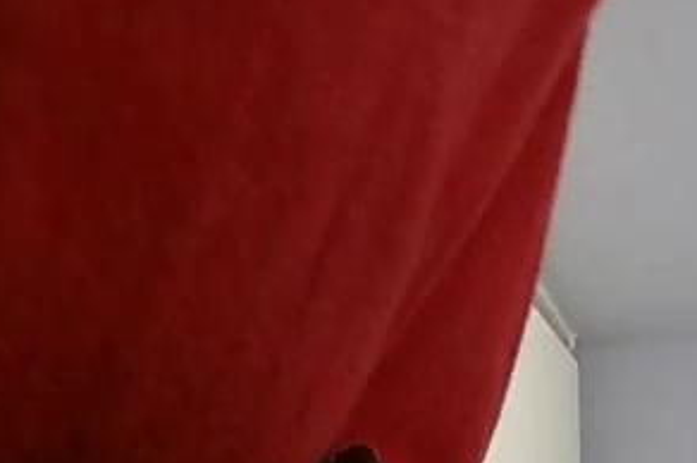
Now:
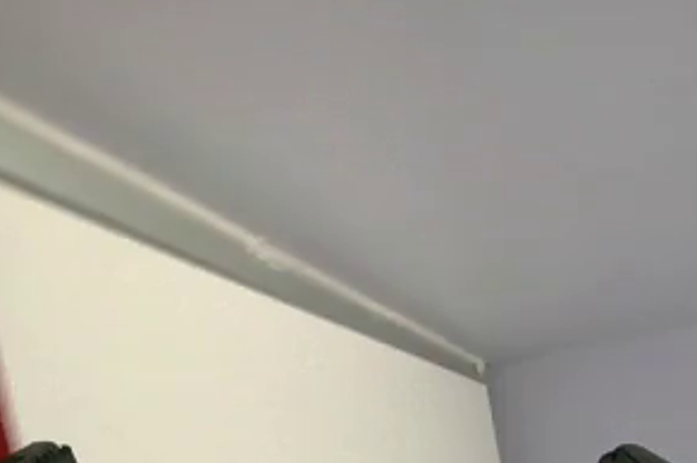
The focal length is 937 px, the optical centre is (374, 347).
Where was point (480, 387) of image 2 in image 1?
[575, 362]
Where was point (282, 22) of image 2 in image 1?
out of view
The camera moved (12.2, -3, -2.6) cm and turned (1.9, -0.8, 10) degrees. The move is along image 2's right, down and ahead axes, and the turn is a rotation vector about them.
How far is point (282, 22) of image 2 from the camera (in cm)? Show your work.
Same point in image 1: out of view, so can't triangulate
Depth ≈ 36.9 cm
